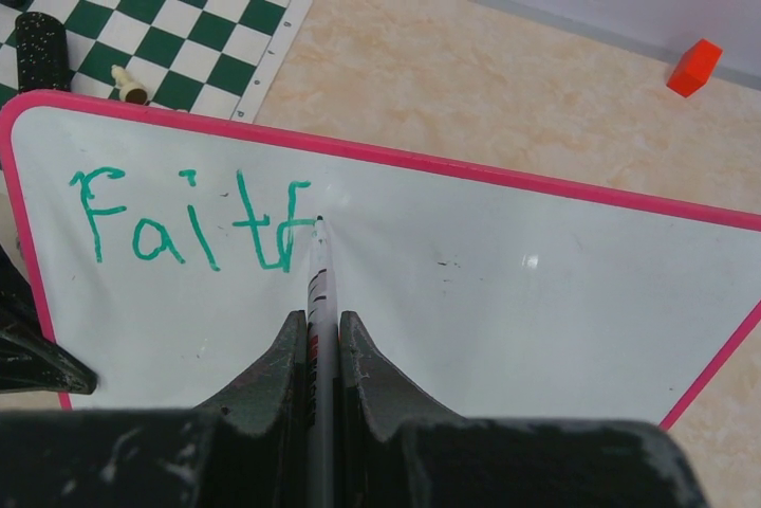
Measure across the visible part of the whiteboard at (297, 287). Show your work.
Actual size: about 34.9 cm
Endpoints: (22, 243), (727, 358)
Size in pixels = sqrt((727 - 22)^2 + (358 - 243)^2) = 714 px
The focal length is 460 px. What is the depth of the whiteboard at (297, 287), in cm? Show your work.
Depth = focal length * actual size / size in pixels = 460 * 34.9 / 714 = 22.5 cm
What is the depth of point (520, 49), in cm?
47.2
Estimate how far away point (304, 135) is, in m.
0.184
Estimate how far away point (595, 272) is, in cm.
20.4
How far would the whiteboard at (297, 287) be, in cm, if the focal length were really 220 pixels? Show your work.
Depth = focal length * actual size / size in pixels = 220 * 34.9 / 714 = 10.8 cm
